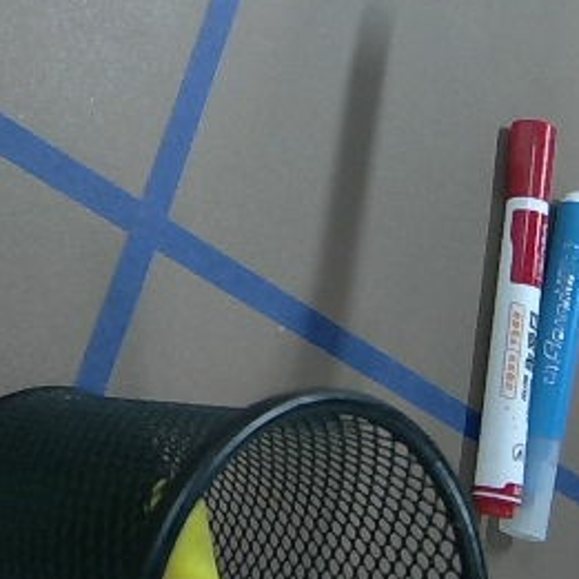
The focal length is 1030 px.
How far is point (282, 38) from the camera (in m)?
0.324
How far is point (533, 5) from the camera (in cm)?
40.9
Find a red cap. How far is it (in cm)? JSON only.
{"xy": [531, 136], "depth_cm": 38.4}
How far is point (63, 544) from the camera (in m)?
0.189
